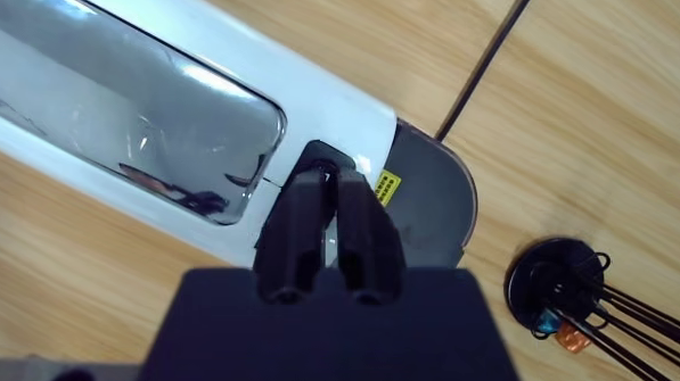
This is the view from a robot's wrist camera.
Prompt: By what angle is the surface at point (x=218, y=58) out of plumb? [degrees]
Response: 63 deg

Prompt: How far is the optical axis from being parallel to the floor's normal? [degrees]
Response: 10 deg

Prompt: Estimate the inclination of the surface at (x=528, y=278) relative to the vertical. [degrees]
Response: 81 deg

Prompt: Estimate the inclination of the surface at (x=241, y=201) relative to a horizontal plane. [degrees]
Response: 9 deg

